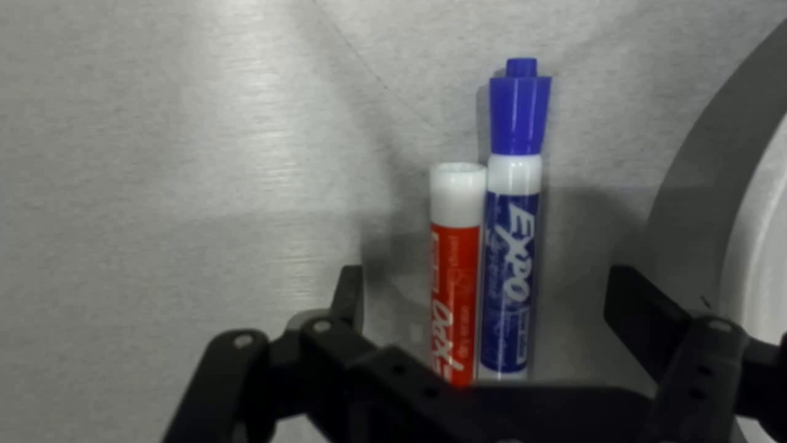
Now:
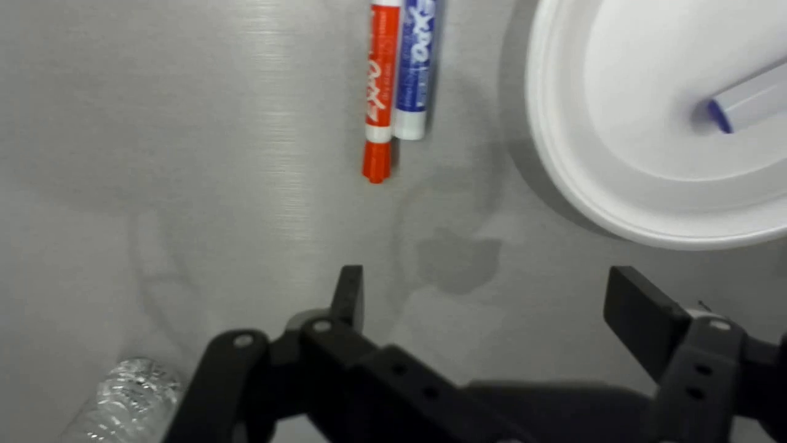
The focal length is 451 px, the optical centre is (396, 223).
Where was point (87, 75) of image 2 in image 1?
[17, 333]
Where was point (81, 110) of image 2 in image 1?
[10, 378]
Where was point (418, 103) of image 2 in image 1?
[518, 360]
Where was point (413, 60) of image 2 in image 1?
[507, 300]
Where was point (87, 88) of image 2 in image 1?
[17, 350]
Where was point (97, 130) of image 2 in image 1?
[32, 402]
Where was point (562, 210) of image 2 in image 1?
out of view
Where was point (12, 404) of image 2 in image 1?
out of view
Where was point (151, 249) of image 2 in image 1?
out of view
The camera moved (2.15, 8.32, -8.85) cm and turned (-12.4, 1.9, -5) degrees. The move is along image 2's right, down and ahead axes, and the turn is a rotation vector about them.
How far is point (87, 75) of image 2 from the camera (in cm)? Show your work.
Same point in image 1: (17, 333)
Lens distortion: small
Corrected for the turn = (17, 333) rotated by (12.4, -1.9, 5) degrees = (-5, 201)
Disparity in y = 201 - 75 = 126 px
Pixels from centre = 201 - 223 = -22 px
Depth = (focal length × move down - pixels from centre × move ahead) / disparity = (451 × 8.32 - (-22) × (-8.85)) / 126 = (3752.32 - 194.7) / 126 = 3557.62 / 126 = 28.2 cm
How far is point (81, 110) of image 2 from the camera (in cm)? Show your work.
Same point in image 1: (10, 378)
Lens distortion: small
Corrected for the turn = (10, 378) rotated by (12.4, -1.9, 5) degrees = (-8, 244)
Disparity in y = 244 - 110 = 134 px
Pixels from centre = 244 - 223 = 21 px
Depth = (focal length × move down - pixels from centre × move ahead) / disparity = (451 × 8.32 - 21 × (-8.85)) / 134 = (3752.32 - (-185.85)) / 134 = 3938.17 / 134 = 29.4 cm
